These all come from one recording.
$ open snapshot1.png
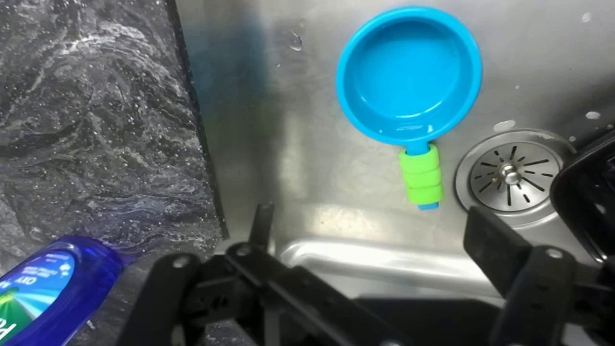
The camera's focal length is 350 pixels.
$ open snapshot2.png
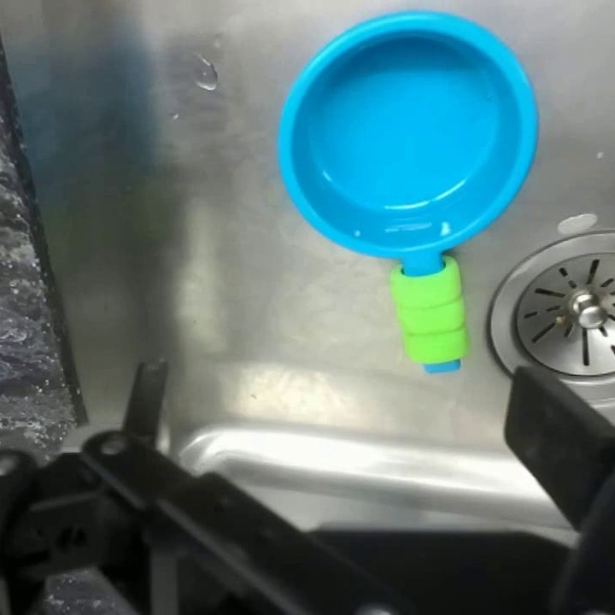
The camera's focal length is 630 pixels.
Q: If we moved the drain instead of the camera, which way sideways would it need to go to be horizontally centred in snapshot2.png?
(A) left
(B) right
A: (A)
